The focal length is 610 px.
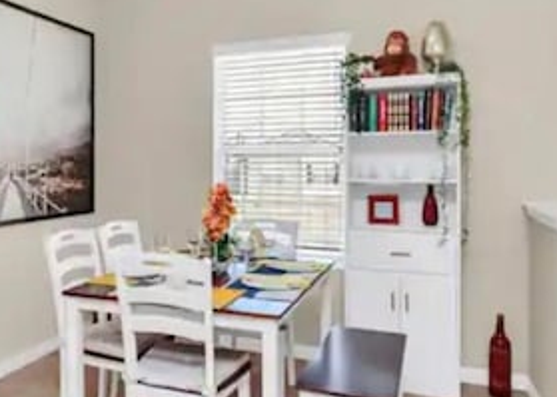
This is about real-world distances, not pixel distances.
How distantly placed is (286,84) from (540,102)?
1.35 meters

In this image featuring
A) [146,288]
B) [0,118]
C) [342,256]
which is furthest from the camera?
[342,256]

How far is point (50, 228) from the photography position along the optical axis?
3.68 metres

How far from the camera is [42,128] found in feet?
11.7

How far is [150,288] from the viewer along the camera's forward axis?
208cm

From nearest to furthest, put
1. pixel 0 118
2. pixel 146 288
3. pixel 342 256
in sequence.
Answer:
pixel 146 288 → pixel 0 118 → pixel 342 256

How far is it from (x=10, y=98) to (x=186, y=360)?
1903 mm

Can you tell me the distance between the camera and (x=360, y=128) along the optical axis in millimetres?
3517

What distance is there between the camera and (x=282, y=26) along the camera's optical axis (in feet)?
12.7

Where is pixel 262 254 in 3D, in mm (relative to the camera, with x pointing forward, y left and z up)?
(3194, 102, -285)

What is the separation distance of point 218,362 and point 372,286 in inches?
56.6

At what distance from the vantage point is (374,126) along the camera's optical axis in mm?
3497

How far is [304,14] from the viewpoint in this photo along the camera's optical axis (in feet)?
12.6

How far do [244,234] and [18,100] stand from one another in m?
1.53

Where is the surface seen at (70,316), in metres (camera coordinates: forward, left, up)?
(2.33, 0.83, -0.47)

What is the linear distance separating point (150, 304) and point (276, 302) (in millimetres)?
467

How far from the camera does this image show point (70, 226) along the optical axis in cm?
385

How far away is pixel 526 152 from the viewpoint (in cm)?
359

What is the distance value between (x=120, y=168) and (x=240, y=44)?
1.19 metres

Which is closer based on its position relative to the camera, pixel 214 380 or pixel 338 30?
pixel 214 380

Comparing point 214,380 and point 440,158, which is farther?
point 440,158

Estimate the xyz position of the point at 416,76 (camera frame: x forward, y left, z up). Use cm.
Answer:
(341, -68, 64)
